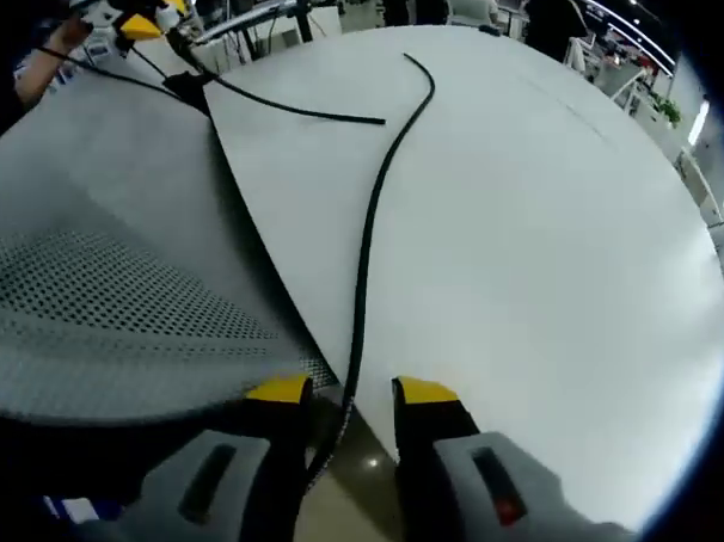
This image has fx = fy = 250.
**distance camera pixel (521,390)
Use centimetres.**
about 12.5 cm

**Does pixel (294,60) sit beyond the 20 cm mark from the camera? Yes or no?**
yes

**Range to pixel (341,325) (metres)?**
about 0.153 m

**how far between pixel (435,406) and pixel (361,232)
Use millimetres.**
about 131 mm

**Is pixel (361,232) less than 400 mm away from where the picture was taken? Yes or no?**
yes

